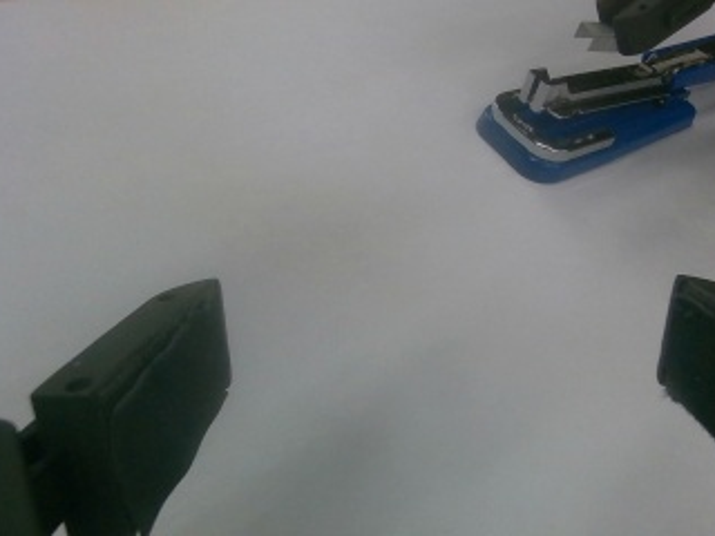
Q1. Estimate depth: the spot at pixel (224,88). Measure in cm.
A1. approximately 25.4 centimeters

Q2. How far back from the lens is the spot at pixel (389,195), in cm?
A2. approximately 21.3 centimeters

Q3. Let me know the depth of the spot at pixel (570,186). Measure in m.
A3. approximately 0.228 meters

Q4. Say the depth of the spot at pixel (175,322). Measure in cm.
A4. approximately 7.6 centimeters

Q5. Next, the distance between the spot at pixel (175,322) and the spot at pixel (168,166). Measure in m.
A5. approximately 0.155 meters

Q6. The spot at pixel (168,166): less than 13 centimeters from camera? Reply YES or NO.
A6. NO

